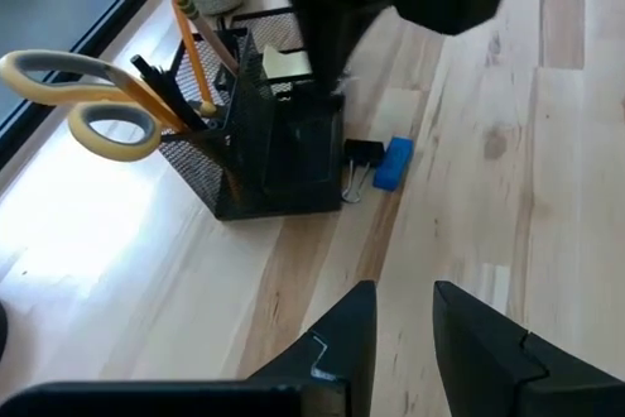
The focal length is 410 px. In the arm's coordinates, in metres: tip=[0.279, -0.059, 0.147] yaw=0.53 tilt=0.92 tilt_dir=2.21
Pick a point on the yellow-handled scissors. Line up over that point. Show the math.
Yellow-handled scissors: pixel (123, 101)
Spot straight below the gripper: (429, 407)
Offset right in the picture ≈ -0.153 m
Offset up in the picture ≈ 0.136 m
Picture right, in the arm's axes = (cos(yaw), sin(yaw)) = (cos(0.53), sin(0.53)) = (0.863, 0.506)
Picture up, in the arm's axes = (-sin(yaw), cos(yaw)) = (-0.506, 0.863)
Move = offset right · picture right + offset up · picture up = -0.153 · (0.863, 0.506) + 0.136 · (-0.506, 0.863) = (-0.201, 0.040) m
New position = tip + move = (0.279, -0.059) + (-0.201, 0.040) = (0.078, -0.019) m
Length of the move = √((-0.201)² + 0.040²) = 0.205 m
Lined up before the move (within 0.02 m)? 0.205 ≥ 0.02, so no
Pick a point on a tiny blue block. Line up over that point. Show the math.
Tiny blue block: pixel (389, 175)
Spot straight below the gripper: (429, 407)
Offset right in the picture ≈ -0.020 m
Offset up in the picture ≈ 0.172 m
Picture right, in the arm's axes = (cos(yaw), sin(yaw)) = (cos(0.53), sin(0.53)) = (0.863, 0.506)
Picture up, in the arm's axes = (-sin(yaw), cos(yaw)) = (-0.506, 0.863)
Move = offset right · picture right + offset up · picture up = -0.020 · (0.863, 0.506) + 0.172 · (-0.506, 0.863) = (-0.104, 0.138) m
New position = tip + move = (0.279, -0.059) + (-0.104, 0.138) = (0.175, 0.079) m
Length of the move = √((-0.104)² + 0.138²) = 0.173 m
Lined up before the move (within 0.02 m)? 0.173 ≥ 0.02, so no
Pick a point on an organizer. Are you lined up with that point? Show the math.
Organizer: pixel (258, 164)
Spot straight below the gripper: (429, 407)
Offset right in the picture ≈ -0.115 m
Offset up in the picture ≈ 0.164 m
Picture right, in the arm's axes = (cos(yaw), sin(yaw)) = (cos(0.53), sin(0.53)) = (0.863, 0.506)
Picture up, in the arm's axes = (-sin(yaw), cos(yaw)) = (-0.506, 0.863)
Move = offset right · picture right + offset up · picture up = -0.115 · (0.863, 0.506) + 0.164 · (-0.506, 0.863) = (-0.182, 0.083) m
New position = tip + move = (0.279, -0.059) + (-0.182, 0.083) = (0.097, 0.024) m
Length of the move = √((-0.182)² + 0.083²) = 0.200 m
Lined up (within 0.02 m)? 0.200 ≥ 0.02, so no
